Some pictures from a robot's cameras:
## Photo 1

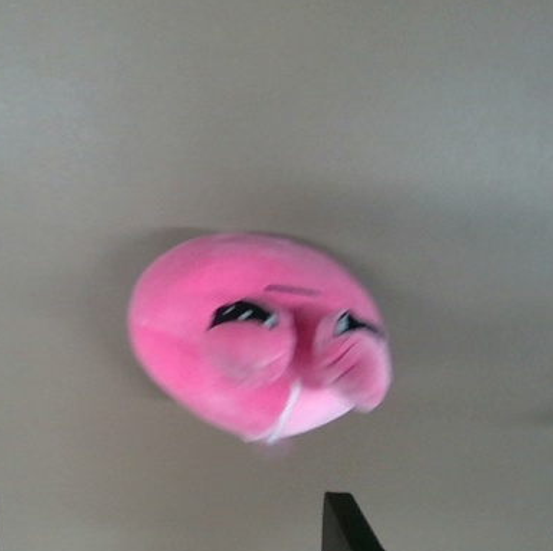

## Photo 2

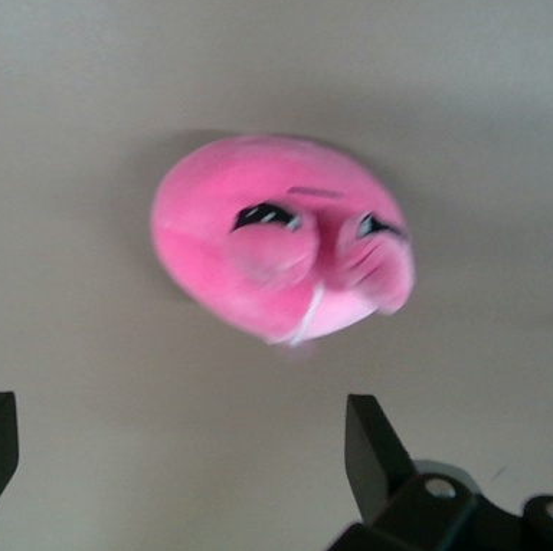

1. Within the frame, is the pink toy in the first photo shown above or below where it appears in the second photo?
Below
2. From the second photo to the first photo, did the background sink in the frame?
Yes
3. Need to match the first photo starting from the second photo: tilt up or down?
Up
